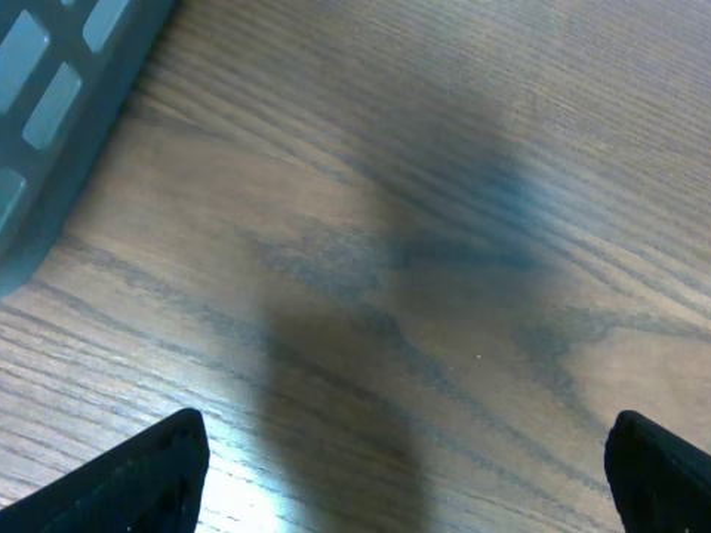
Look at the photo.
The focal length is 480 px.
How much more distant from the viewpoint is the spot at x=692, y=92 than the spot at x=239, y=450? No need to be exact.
approximately 4 cm

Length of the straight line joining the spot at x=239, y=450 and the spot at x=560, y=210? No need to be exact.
approximately 16 cm

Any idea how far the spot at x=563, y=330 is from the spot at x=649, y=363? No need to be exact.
approximately 4 cm

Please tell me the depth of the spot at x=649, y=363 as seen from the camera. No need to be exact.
approximately 20 cm

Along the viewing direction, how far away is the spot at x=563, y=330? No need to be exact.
approximately 20 cm

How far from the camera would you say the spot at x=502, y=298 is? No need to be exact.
approximately 20 cm

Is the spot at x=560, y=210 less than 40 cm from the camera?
yes

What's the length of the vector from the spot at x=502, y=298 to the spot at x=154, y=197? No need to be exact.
approximately 15 cm

